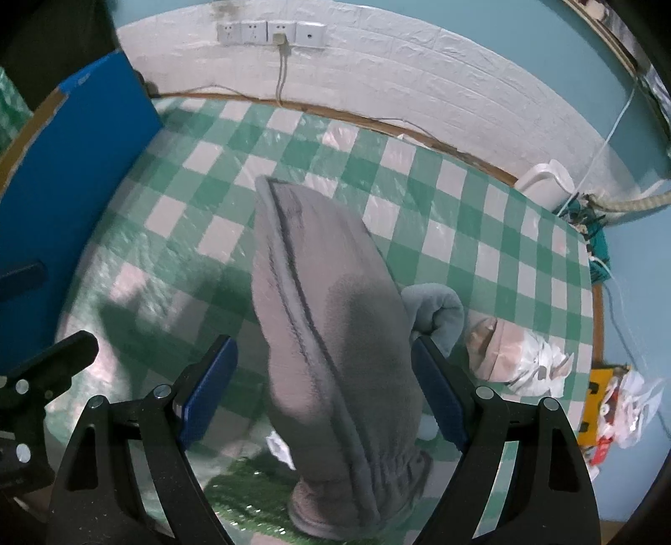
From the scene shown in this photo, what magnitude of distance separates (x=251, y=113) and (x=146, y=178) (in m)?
0.125

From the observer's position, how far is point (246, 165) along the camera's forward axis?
21.9cm

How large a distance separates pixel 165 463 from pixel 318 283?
0.103 meters

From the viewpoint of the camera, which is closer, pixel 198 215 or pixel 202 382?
pixel 202 382

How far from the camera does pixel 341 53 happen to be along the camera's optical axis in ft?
1.716

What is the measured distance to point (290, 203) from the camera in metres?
0.140

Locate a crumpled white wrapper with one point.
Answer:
(541, 368)

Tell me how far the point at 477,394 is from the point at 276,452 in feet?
0.424

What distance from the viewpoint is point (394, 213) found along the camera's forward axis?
223mm

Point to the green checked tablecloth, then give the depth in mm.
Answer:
[482, 218], 229 mm

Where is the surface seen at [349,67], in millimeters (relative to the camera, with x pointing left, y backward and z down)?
(-72, -564, -578)

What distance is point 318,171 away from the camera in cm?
22.4

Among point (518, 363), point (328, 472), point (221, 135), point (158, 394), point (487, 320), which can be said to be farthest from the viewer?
point (221, 135)

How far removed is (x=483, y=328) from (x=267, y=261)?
0.593ft

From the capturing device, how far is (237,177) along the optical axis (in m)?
0.215

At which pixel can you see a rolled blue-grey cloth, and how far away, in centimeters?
(436, 305), 16.7 centimeters

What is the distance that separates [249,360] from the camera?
17.6cm

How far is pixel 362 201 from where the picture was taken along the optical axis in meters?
0.222

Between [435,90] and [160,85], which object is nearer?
[435,90]

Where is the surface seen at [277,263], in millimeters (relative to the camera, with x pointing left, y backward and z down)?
(23, -124, -4)
